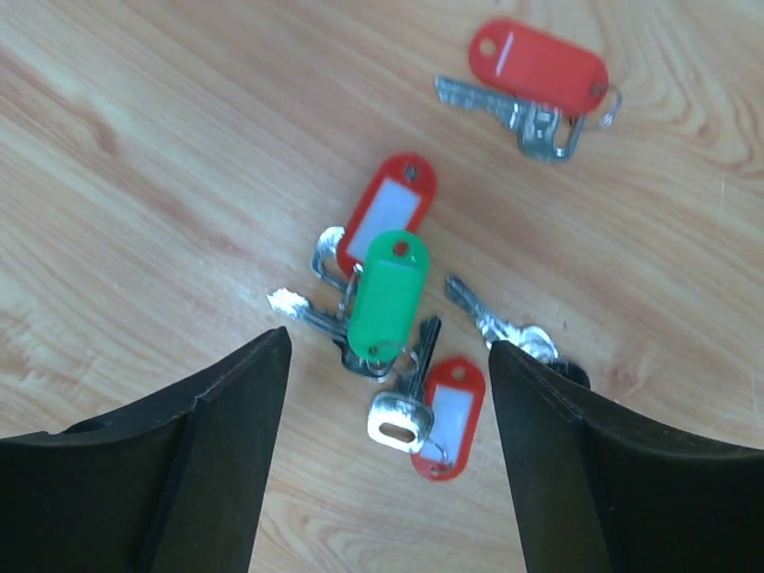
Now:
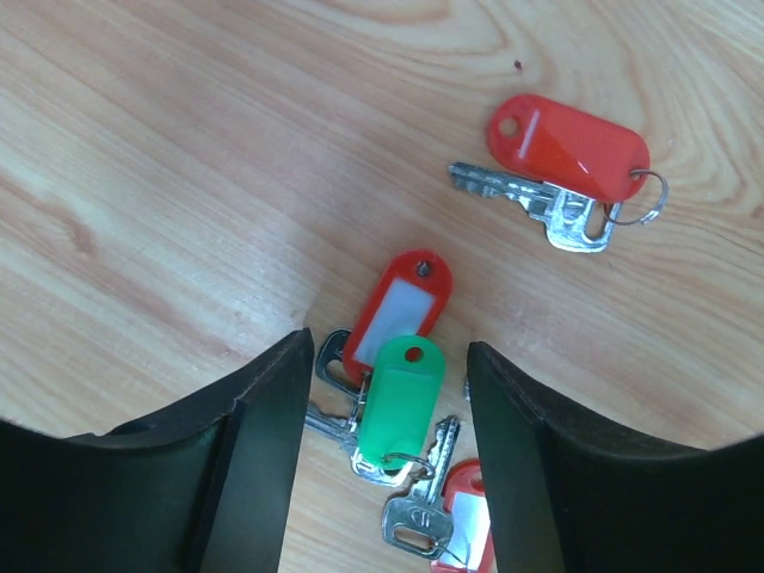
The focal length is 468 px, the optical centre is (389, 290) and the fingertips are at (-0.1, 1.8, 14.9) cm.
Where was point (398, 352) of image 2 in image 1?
[387, 246]
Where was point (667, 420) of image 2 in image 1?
[628, 322]
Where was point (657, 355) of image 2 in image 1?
[618, 260]
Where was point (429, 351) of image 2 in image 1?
[415, 246]
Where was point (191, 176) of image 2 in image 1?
[208, 84]
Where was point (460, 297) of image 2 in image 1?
[443, 200]
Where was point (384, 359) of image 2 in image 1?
[374, 253]
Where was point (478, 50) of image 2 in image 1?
out of view
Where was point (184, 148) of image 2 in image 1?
[202, 58]
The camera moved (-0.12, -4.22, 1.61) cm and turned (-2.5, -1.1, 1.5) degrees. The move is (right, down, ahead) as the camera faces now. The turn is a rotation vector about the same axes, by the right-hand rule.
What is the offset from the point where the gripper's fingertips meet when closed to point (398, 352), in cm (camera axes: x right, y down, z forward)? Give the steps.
Same point in image 1: (387, 246)
Lens distortion: small
With the camera's turn undone = (387, 246) rotated by (2.5, 1.1, -1.5) degrees = (395, 225)
Parallax in y = 225 - 352 = -127 px
Pixels from centre = 225 - 290 = -65 px
Depth = (focal length * move down - pixels from centre * move ahead) / parallax = (468 * (-4.22) - (-65) * 1.61) / (-127) = (-1974.96 - (-104.65)) / (-127) = -1870.31 / (-127) = 14.7 cm
Right of the camera = (x - centre x) * depth / focal length = (398 - 389) * 14.7 / 468 = 0.3 cm
Down from the camera = (y - centre y) * depth / focal length = (352 - 290) * 14.7 / 468 = 1.9 cm
Offset = (right, down, depth) - fingertips = (0.3, 1.9, 14.7) - (-0.1, 1.8, 14.9) = (0.4, 0.1, -0.2) cm
Would closing now pinch that exact spot? yes
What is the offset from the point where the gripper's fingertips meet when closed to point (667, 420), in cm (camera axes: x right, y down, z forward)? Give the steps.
Same point in image 1: (628, 322)
Lens distortion: small
With the camera's turn undone = (628, 322) rotated by (2.5, 1.1, -1.5) degrees = (640, 295)
Parallax in y = 295 - 420 = -125 px
Pixels from centre = 295 - 290 = 5 px
Depth = (focal length * move down - pixels from centre * move ahead) / parallax = (468 * (-4.22) - 5 * 1.61) / (-125) = (-1974.96 - 8.05) / (-125) = -1983.01 / (-125) = 15.9 cm
Right of the camera ~ 9.6 cm
Down from the camera ~ 4.5 cm
Offset = (right, down, depth) - fingertips = (9.6, 4.5, 15.9) - (-0.1, 1.8, 14.9) = (9.7, 2.7, 1.0) cm
Would closing now pinch that exact spot? no
